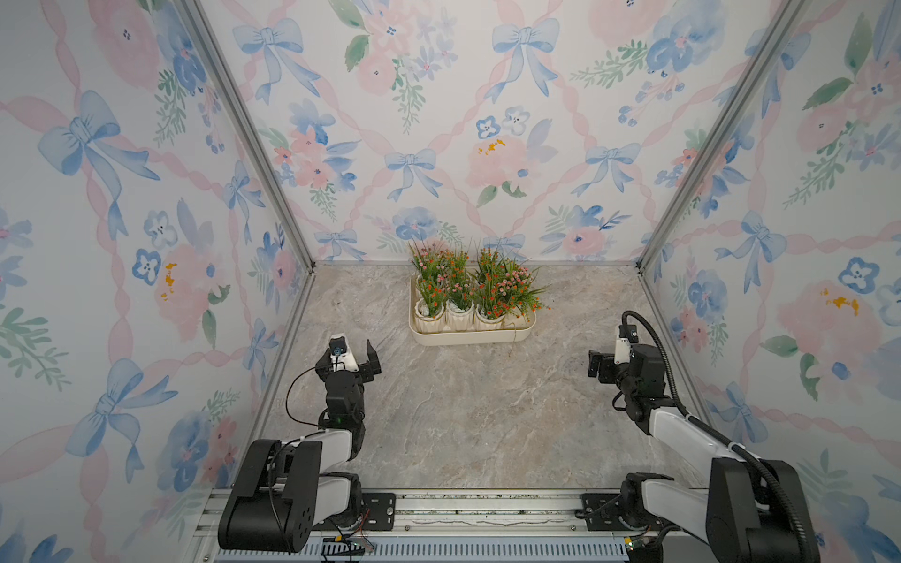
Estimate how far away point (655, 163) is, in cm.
98.0
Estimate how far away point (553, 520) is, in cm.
75.3
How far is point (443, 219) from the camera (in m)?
1.139
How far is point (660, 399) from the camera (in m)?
0.649
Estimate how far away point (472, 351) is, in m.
1.020
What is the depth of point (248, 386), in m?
0.933
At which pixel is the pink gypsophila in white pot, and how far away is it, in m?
(429, 262), 1.001 m
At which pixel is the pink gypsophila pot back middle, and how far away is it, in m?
(461, 306), 1.031 m
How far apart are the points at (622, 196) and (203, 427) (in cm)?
124.3
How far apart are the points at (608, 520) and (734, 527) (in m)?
0.379
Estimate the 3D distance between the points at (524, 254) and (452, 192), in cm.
35.8
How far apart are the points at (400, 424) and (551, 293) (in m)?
0.631
